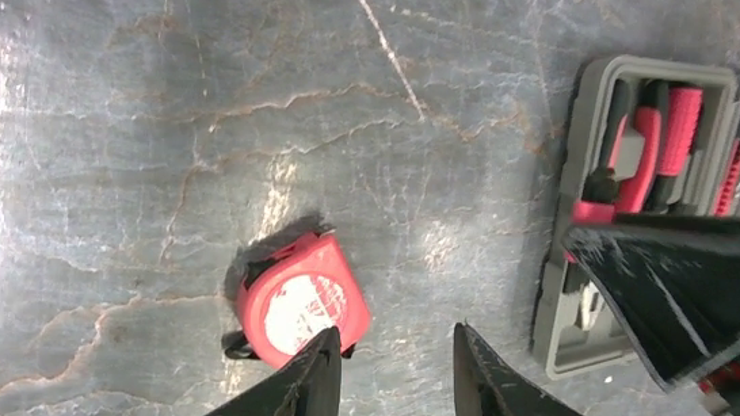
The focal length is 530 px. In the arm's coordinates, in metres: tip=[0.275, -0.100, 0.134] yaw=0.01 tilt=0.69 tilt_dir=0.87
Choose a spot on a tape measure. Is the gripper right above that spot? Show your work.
Tape measure: pixel (300, 302)
Spot straight below the gripper: (273, 230)
Error right in the image ≈ 0.004 m
Error up in the image ≈ -0.030 m
Image right, in the arm's axes = (cos(yaw), sin(yaw)) = (cos(0.01), sin(0.01)) = (1.000, 0.010)
Image up, in the arm's axes = (-sin(yaw), cos(yaw)) = (-0.010, 1.000)
Move = error right * image right + error up * image up = 0.004 * (1.000, 0.010) + (-0.030) * (-0.010, 1.000) = (0.004, -0.030) m
Goal = tip + move = (0.275, -0.100) + (0.004, -0.030) = (0.279, -0.130) m
Length of the move = sqrt(0.004^2 + (-0.030)^2) = 0.030 m
Lined up (within 0.02 m)? 0.030 >= 0.02, so no
